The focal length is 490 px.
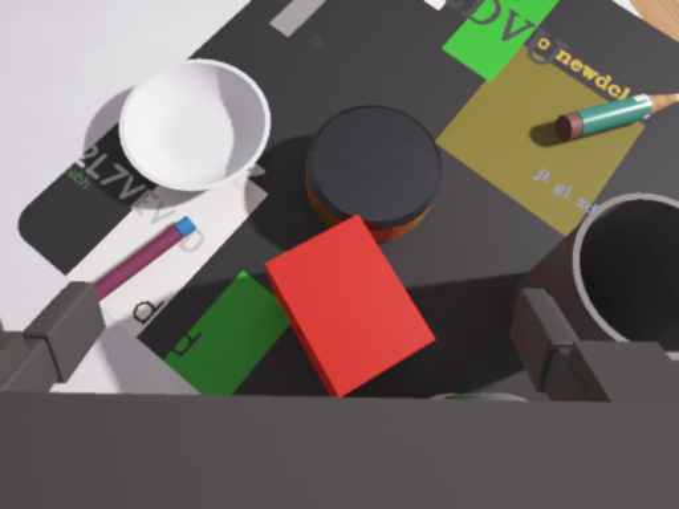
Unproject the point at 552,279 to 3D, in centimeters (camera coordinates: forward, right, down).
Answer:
(24.3, 10.6, 1.2)

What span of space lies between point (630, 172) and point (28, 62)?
43.3cm

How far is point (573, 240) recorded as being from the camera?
225 millimetres

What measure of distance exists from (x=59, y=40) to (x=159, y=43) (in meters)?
0.071

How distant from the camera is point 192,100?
339mm

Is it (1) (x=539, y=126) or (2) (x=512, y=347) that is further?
(1) (x=539, y=126)

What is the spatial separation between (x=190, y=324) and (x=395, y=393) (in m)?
0.132

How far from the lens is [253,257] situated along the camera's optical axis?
315 millimetres

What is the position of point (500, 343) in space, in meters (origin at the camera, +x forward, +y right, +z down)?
(0.309, 0.101, 0.056)

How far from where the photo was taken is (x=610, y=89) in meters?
0.367

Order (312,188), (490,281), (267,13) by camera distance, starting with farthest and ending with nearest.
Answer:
(267,13), (490,281), (312,188)

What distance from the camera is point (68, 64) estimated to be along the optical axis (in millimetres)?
347

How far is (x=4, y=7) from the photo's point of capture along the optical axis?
0.357 metres

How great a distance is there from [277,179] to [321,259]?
0.113 metres

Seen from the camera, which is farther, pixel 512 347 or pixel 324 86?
pixel 324 86

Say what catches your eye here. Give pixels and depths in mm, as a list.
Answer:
- block (346, 306): 231 mm
- cup (617, 273): 286 mm
- bowl (194, 125): 335 mm
- can (373, 170): 299 mm
- marker (610, 115): 340 mm
- pen (143, 257): 301 mm

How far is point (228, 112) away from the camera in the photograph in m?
0.339

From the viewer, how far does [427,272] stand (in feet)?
1.048
